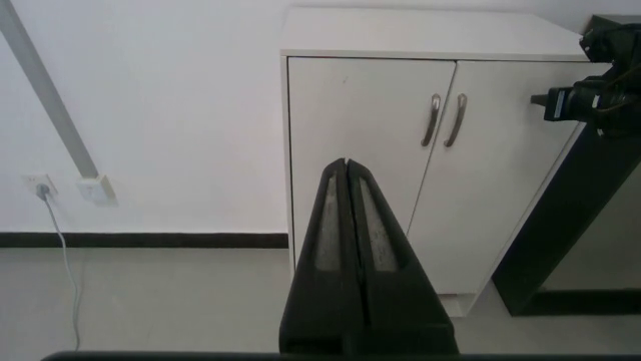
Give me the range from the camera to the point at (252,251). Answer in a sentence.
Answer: The point at (252,251) has a depth from the camera of 1105 millimetres.
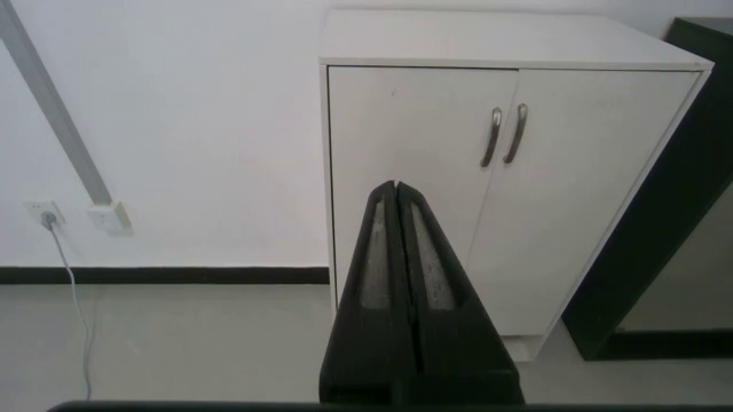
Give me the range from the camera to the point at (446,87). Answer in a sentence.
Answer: The point at (446,87) has a depth from the camera of 473 millimetres.
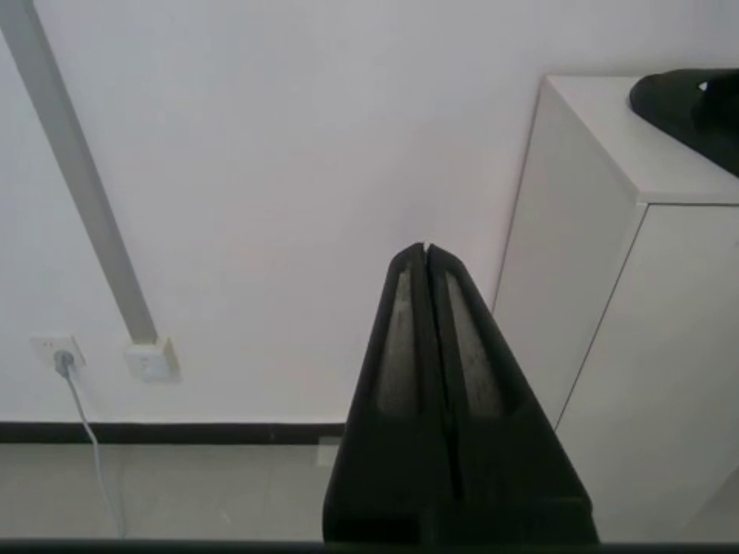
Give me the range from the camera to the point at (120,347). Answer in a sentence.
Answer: The point at (120,347) has a depth from the camera of 854 millimetres.
